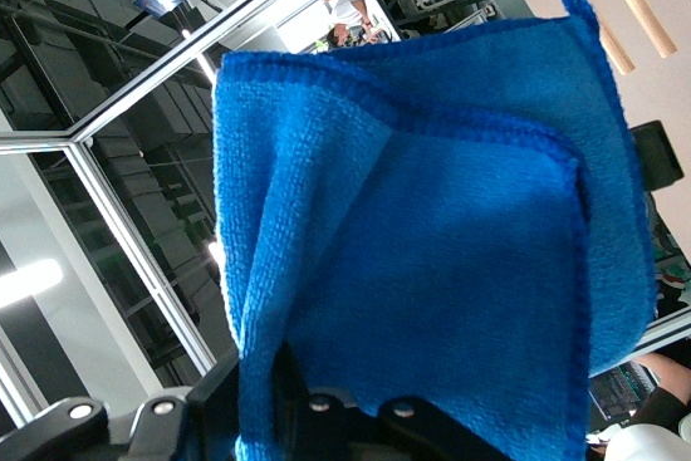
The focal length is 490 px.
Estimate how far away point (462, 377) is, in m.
0.142
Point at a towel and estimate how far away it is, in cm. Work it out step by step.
Location: (440, 251)
Edges: (220, 240), (648, 224)
Size in the image = √((648 − 220)² + (240 − 224)²) = 428 px
Real size ≈ 13.2 cm
Depth = focal length × real size / size in the image = 490 × 13.2 / 428 = 15.1 cm
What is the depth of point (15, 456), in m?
0.092
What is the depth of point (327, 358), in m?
0.144
